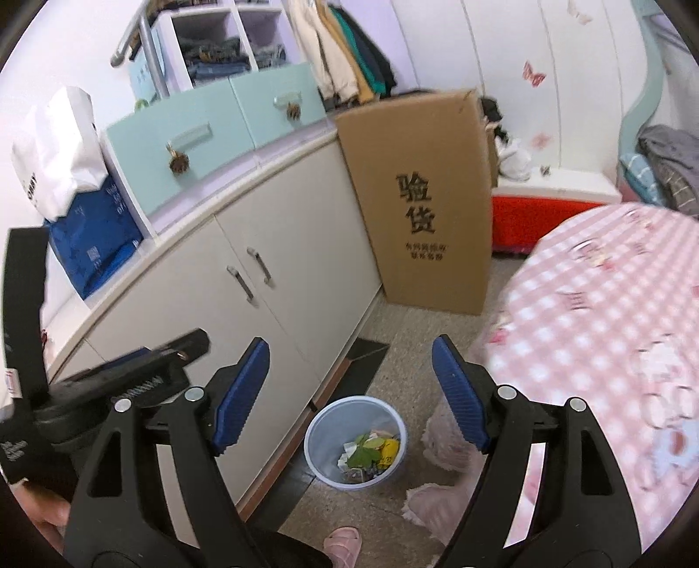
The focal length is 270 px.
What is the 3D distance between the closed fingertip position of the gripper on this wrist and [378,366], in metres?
0.923

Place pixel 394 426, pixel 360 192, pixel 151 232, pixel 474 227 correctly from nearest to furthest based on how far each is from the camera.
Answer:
pixel 151 232 → pixel 394 426 → pixel 474 227 → pixel 360 192

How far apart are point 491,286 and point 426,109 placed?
0.834m

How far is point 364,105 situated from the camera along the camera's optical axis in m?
0.865

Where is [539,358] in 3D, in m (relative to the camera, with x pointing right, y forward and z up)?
(0.132, 0.147, -0.062)

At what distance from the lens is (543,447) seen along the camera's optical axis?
10.0 cm

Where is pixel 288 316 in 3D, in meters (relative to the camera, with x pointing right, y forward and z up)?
(-0.178, 0.744, -0.136)

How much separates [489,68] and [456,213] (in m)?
0.871

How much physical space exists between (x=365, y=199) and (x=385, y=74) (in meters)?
0.565

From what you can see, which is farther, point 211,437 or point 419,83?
point 419,83

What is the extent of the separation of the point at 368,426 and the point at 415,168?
79.5 centimetres

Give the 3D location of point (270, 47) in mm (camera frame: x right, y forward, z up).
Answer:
(-299, 712, 818)

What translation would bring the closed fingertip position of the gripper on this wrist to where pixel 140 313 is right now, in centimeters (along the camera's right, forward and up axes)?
(-39.8, 26.0, -4.8)

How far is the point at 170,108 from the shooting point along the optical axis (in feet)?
1.455

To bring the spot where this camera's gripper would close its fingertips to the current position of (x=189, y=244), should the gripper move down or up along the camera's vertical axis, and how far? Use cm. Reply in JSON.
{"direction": "up", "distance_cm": 8.6}

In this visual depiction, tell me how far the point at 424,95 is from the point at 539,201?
2.241 feet

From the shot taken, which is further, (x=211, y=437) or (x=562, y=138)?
(x=562, y=138)

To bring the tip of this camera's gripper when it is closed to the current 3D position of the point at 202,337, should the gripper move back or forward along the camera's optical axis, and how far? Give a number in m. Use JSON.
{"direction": "forward", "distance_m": 0.034}

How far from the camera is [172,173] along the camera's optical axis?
50.0 centimetres

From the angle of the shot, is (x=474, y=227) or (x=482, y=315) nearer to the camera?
(x=474, y=227)

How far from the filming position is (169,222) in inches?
20.84

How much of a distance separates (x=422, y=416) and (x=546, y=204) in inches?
38.64

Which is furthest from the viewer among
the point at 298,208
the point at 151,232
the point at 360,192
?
the point at 360,192

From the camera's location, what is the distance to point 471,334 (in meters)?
0.961

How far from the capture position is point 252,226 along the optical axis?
24.12 inches

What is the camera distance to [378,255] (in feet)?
3.540

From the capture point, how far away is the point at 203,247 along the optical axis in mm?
507
